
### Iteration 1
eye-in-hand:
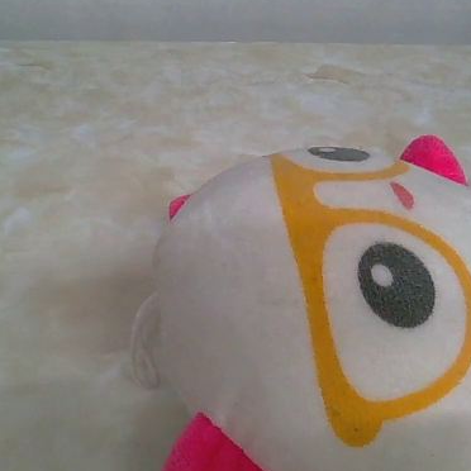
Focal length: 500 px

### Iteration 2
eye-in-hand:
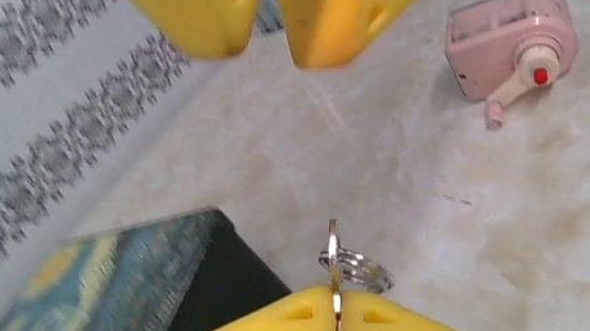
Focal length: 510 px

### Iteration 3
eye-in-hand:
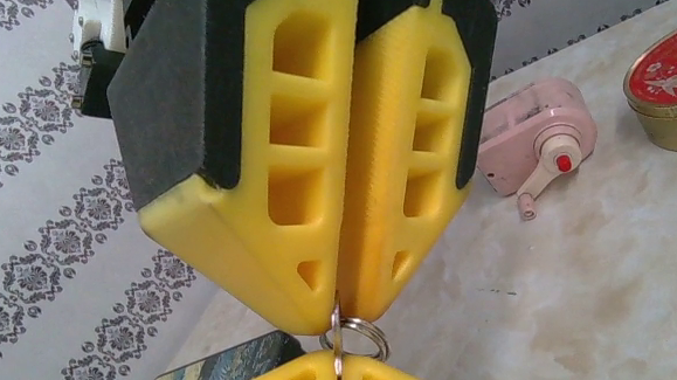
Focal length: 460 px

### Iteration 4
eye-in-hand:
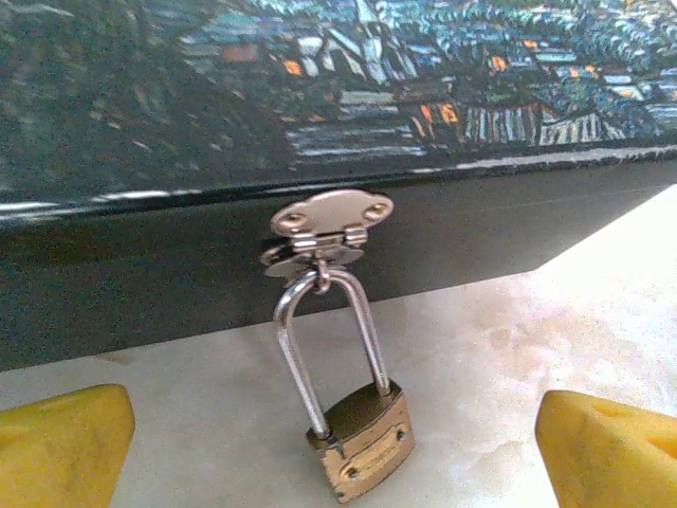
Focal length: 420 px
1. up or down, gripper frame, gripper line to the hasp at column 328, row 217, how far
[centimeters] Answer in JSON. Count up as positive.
{"up_cm": 4.5}
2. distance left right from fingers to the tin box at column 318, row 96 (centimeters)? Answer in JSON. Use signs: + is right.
{"right_cm": -0.3}
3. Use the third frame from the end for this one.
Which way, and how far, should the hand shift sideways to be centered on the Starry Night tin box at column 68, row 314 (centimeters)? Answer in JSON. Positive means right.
{"right_cm": -16.1}
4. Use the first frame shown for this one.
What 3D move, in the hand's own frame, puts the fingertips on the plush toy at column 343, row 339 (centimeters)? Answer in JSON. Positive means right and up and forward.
{"right_cm": 2.4, "up_cm": 1.1, "forward_cm": 2.6}
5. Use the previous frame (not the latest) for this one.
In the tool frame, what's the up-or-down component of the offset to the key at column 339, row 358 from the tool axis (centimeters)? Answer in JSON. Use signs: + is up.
{"up_cm": 1.0}
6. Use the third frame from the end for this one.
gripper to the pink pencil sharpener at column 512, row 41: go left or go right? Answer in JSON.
{"result": "right"}
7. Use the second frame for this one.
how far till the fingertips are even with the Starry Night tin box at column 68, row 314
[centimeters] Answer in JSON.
{"result_cm": 14.9}
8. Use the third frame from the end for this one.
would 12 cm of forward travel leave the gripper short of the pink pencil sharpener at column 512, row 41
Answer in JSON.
{"result": true}
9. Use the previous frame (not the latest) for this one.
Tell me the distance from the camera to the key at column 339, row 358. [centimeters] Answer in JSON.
{"result_cm": 8.5}
